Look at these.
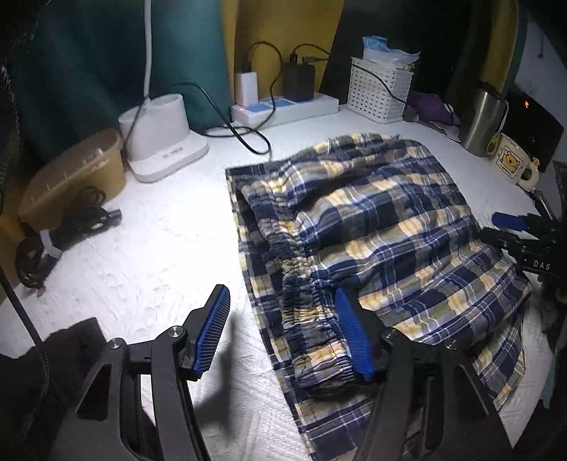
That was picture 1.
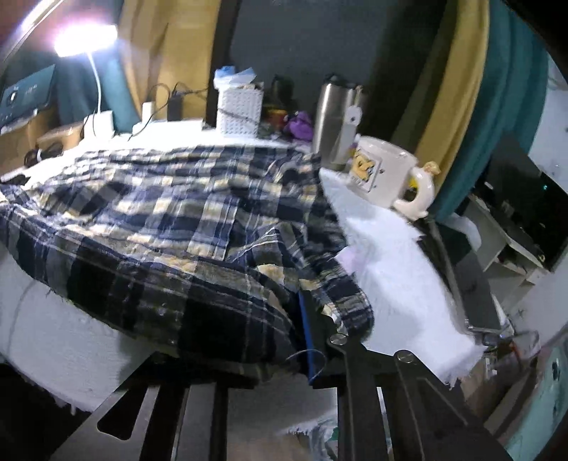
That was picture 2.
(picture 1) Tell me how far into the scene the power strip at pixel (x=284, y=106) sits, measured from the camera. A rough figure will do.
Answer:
Looks like 30 centimeters.
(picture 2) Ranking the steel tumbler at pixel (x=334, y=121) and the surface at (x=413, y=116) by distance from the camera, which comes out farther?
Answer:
The surface at (x=413, y=116) is further.
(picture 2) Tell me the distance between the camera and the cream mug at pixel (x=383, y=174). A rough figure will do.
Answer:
The camera is 26 centimeters from the cream mug at pixel (x=383, y=174).
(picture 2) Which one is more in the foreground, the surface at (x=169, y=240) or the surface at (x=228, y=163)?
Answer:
The surface at (x=169, y=240) is nearer.
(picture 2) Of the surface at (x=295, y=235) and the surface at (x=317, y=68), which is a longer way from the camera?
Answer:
It's the surface at (x=317, y=68).
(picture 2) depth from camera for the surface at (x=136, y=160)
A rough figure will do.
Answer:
Close to 27 centimeters.
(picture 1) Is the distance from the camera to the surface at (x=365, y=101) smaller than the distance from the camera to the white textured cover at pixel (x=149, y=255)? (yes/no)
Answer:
no
